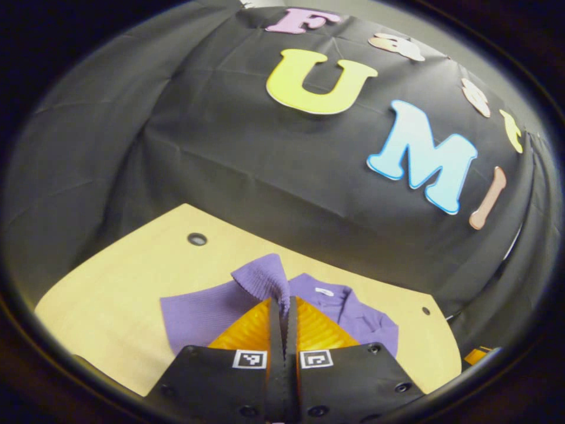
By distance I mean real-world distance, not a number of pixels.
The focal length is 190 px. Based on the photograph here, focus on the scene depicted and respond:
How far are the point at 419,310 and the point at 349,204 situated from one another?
56.3 centimetres

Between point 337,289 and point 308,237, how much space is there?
8.91 inches

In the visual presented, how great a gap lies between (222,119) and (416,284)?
1.10m

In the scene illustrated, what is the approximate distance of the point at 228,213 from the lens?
2.187 ft

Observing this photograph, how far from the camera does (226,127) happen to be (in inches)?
23.23

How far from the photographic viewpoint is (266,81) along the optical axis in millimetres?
526

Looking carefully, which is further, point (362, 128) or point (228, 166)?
point (228, 166)

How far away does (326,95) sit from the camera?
20.20 inches

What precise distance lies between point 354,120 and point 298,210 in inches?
15.21

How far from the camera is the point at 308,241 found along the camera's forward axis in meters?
0.64

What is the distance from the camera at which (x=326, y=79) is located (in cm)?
50.1

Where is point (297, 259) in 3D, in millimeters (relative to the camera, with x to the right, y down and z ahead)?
(48, 172, 583)

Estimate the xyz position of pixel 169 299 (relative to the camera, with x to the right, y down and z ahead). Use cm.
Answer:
(-20.9, 18.2, 26.6)

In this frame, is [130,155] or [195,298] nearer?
[195,298]

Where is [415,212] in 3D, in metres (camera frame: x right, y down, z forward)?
(0.451, 0.001, 0.523)

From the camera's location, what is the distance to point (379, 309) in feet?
1.49

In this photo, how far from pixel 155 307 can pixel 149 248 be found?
0.609 ft

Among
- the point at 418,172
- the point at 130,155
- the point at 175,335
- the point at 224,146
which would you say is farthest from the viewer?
the point at 130,155

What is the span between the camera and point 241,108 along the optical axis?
1.854 feet

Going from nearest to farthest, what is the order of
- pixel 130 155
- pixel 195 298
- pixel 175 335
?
pixel 175 335
pixel 195 298
pixel 130 155

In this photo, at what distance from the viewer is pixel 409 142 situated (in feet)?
1.57

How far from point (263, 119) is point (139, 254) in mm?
582

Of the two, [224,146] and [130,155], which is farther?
[130,155]
